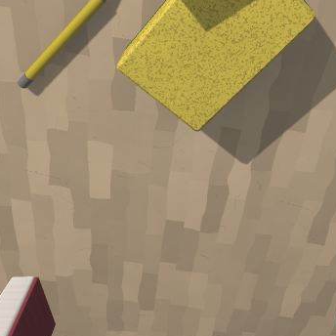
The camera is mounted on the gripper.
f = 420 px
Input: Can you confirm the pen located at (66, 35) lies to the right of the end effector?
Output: no
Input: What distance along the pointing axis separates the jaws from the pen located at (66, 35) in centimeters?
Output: ~20.1 cm
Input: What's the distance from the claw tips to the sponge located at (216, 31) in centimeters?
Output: ~17.4 cm
